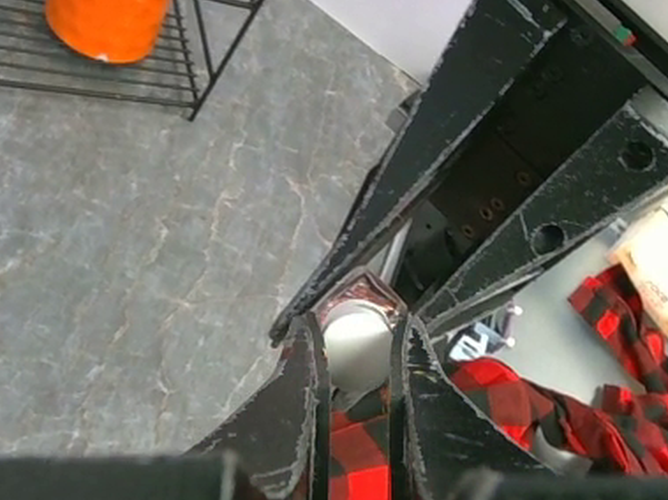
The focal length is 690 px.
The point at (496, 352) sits 26.3 in from the camera.
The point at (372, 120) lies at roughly 28.9 in from the camera.
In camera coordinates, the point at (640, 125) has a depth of 6.2 in.
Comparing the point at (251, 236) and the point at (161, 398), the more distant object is the point at (251, 236).
